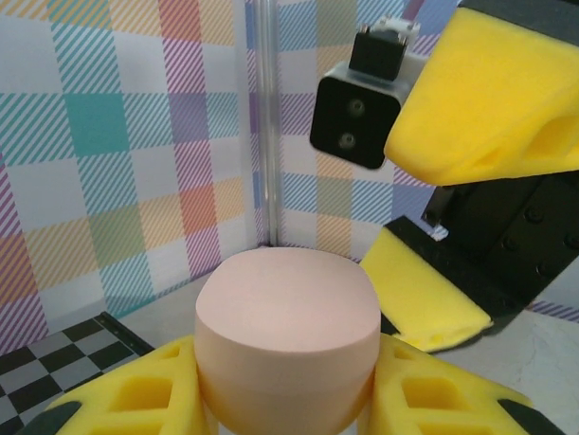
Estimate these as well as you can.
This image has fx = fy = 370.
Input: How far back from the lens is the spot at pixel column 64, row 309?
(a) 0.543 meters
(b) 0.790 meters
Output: (a)
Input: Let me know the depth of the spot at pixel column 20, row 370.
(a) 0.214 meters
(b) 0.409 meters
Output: (b)
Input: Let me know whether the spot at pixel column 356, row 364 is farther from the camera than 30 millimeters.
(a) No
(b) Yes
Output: (b)
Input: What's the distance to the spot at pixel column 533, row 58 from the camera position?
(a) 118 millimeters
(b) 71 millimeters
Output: (b)
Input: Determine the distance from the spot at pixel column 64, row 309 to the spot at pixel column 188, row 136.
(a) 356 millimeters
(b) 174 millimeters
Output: (a)
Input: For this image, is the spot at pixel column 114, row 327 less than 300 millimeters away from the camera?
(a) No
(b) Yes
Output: (a)
